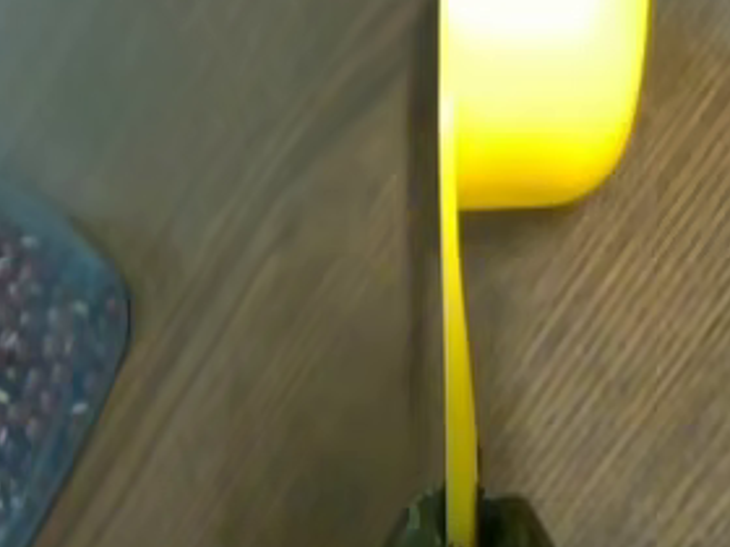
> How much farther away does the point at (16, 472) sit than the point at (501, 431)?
6.1 centimeters.
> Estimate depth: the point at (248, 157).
22.5 centimeters.
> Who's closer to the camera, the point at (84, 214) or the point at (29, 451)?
The point at (29, 451).
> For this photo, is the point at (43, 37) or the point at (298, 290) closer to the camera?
The point at (298, 290).
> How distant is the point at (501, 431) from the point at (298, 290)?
6.4 centimeters.
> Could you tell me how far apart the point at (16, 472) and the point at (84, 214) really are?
7.8 centimeters.
